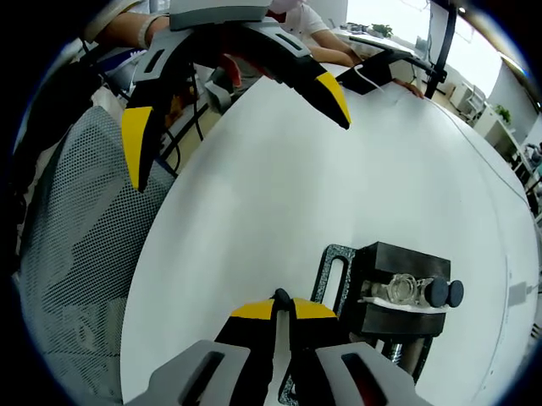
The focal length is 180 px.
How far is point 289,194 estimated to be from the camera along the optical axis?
0.17 meters

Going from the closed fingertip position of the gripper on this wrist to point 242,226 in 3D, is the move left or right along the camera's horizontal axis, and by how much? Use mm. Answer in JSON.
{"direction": "left", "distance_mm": 37}

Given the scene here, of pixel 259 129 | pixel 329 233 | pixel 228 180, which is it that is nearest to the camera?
pixel 329 233

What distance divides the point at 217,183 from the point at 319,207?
0.361 ft

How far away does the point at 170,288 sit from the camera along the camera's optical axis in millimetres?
137

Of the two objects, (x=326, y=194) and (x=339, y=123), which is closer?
(x=339, y=123)

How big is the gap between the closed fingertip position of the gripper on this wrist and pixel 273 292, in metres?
0.01

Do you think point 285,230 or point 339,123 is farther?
point 285,230

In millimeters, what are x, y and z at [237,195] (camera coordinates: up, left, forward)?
(19, 42, 176)

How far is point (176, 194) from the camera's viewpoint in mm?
182

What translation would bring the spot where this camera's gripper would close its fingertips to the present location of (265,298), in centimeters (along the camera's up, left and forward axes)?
(-0.6, 1.5, 0.8)

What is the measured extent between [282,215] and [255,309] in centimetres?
9.4

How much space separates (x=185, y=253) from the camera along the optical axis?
0.500 feet

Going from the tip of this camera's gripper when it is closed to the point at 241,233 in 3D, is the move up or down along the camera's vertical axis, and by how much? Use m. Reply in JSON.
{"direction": "up", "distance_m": 0.045}

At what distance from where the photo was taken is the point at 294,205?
0.552 ft

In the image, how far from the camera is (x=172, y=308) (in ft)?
0.42

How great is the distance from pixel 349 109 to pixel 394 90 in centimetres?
22.2

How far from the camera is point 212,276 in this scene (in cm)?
14.3

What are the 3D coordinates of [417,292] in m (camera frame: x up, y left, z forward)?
(-0.050, -0.090, 0.082)

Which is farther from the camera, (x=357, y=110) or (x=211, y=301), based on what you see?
(x=357, y=110)

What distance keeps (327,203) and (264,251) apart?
7.4cm

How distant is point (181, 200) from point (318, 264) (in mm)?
156

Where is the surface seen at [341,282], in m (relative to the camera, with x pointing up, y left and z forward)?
(-0.055, -0.051, 0.134)

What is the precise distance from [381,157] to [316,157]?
88 mm

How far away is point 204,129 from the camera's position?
4.309 feet

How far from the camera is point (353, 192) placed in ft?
0.56

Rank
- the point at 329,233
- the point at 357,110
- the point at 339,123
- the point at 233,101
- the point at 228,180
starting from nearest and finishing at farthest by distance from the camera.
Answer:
the point at 339,123 → the point at 329,233 → the point at 228,180 → the point at 357,110 → the point at 233,101
